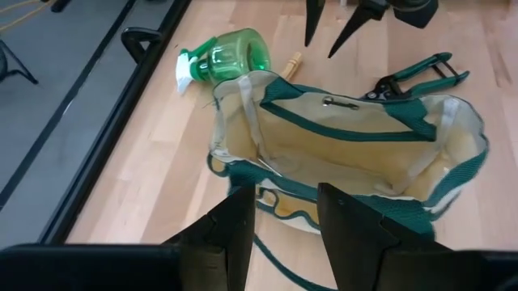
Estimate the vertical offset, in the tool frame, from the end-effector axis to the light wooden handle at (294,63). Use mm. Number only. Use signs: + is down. -40
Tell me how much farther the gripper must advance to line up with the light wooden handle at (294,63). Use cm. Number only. 33.2
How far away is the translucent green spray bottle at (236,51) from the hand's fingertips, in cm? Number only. 27.1
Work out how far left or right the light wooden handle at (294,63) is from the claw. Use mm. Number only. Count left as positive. -40
